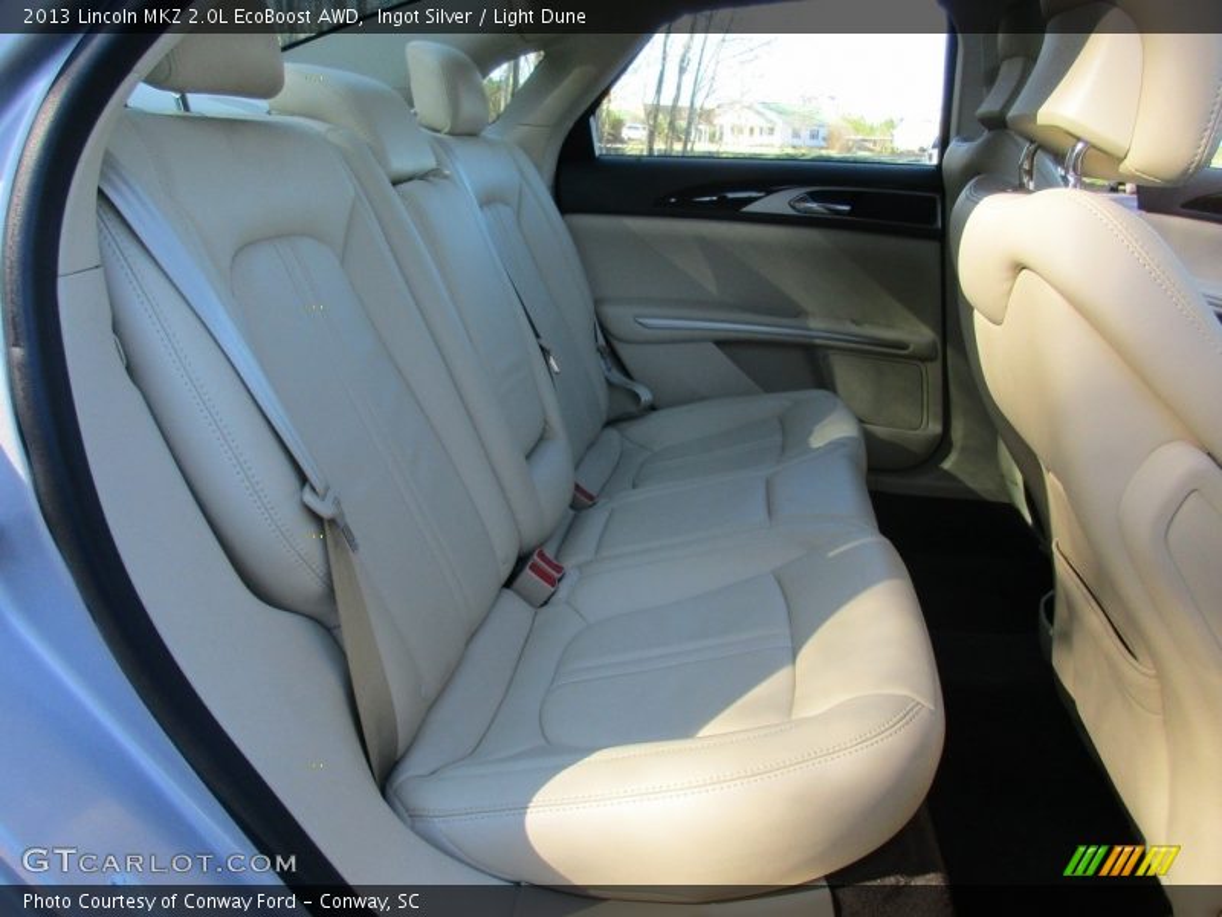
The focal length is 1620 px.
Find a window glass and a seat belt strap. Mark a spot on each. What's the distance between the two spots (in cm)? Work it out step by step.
Window glass: pixel (778, 97), depth ≈ 249.0 cm
Seat belt strap: pixel (297, 450), depth ≈ 137.1 cm
Offset in the image plane ≈ 75.6 cm
Depth offset = 249.0 − 137.1 = 111.9 cm
Distance = √(offset in the image plane² + depth offset²) = √(75.6² + 111.9²) = 135.0 cm
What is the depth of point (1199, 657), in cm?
140.9
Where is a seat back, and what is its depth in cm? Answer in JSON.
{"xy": [313, 366], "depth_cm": 148.9}
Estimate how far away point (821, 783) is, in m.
1.336
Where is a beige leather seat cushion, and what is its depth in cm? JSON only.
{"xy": [689, 720], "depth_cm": 148.0}
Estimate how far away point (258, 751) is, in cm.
127.8
